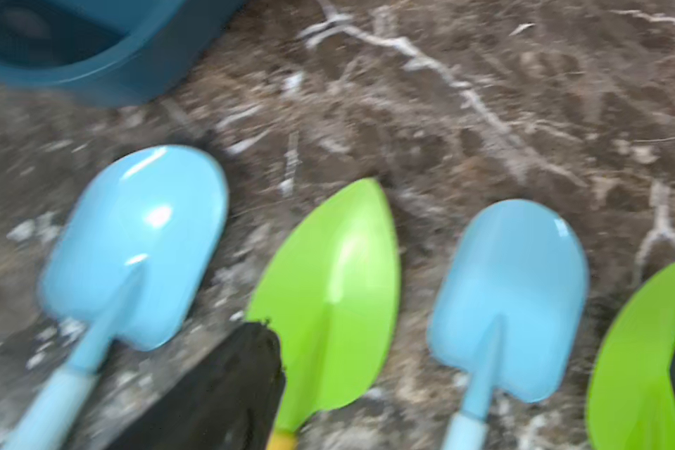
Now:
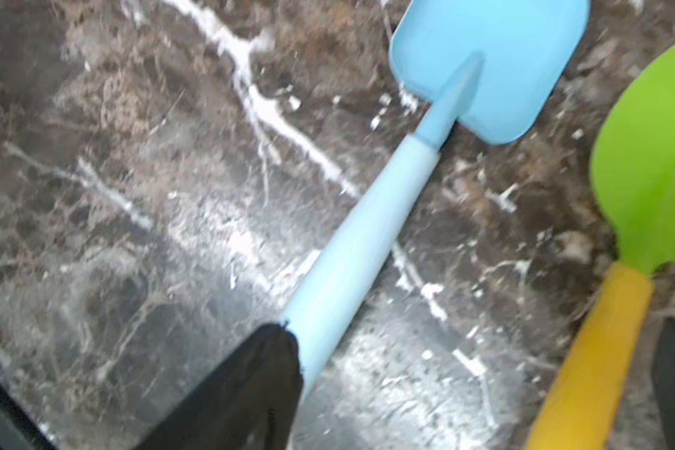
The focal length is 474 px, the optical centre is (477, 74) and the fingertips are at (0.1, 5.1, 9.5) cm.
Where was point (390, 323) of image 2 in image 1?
out of view
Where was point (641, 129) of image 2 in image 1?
[282, 299]
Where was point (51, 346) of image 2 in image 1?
out of view
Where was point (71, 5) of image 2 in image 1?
out of view
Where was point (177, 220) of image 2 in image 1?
out of view
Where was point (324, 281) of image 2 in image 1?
out of view
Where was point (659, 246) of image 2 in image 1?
[300, 401]
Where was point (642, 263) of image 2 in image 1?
[281, 423]
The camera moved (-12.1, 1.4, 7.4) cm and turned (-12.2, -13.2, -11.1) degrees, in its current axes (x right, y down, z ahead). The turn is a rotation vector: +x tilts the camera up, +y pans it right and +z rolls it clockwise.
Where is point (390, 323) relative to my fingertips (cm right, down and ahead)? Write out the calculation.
Match in image 1: out of view, so can't triangulate
Depth ≈ 19.7 cm
Right of the camera ≈ -3.6 cm
Down from the camera ≈ 9.7 cm
From the fingertips = (right, down, depth) - fingertips = (-3.6, 9.7, 19.7) - (0.1, 5.1, 9.5) = (-3.7, 4.6, 10.2) cm
Between the fingers? no
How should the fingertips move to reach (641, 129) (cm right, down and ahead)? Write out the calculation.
Match in image 1: (282, 299)
Lens distortion: small
With the camera's turn undone = (282, 299) rotated by (12.2, 13.2, 11.1) degrees = (384, 149)
Shift in x = 384 - 641 = -257 px
Pixels from centre = 384 - 477 = -93 px
Depth = (focal length · move right - pixels from centre · move ahead) / shift = (474 · (-12.1) - (-93) · 7.4) / (-257) = (-5735.4 - (-688.2)) / (-257) = -5047.2 / (-257) = 19.6 cm
Right of the camera ≈ 6.8 cm
Down from the camera ≈ 2.1 cm
From the fingertips = (right, down, depth) - fingertips = (6.8, 2.1, 19.6) - (0.1, 5.1, 9.5) = (6.7, -3.0, 10.1) cm
Between the fingers? no
